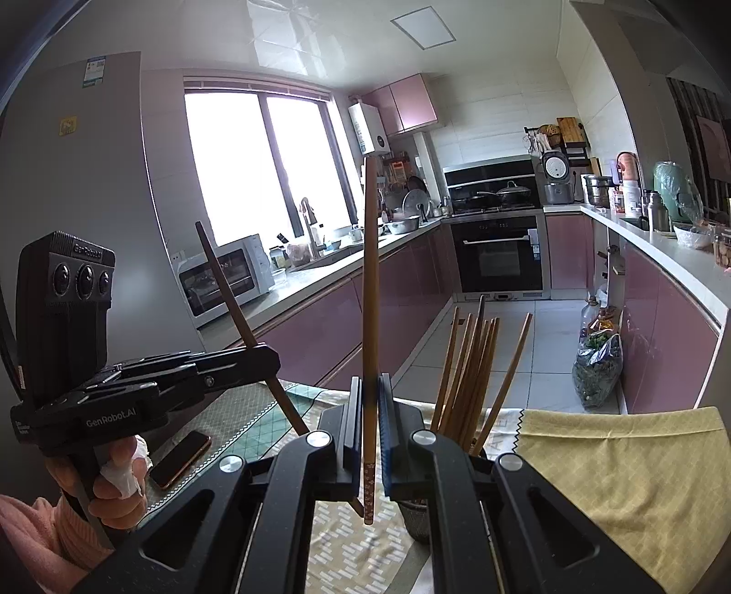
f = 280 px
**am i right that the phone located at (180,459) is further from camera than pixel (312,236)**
no

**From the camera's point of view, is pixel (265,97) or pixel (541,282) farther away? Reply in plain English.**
Farther: pixel (541,282)

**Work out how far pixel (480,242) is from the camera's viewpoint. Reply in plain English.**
The camera is 2.14 meters from pixel (480,242).

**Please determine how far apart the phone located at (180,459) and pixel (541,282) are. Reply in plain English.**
Straight line: 2.49 meters.

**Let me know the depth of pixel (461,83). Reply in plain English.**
About 1.93 meters from the camera.

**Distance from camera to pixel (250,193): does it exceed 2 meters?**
no

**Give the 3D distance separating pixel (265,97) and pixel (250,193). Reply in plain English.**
Around 0.85 meters, point to point.

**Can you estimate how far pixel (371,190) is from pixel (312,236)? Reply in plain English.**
Best guess: 1.71 meters.

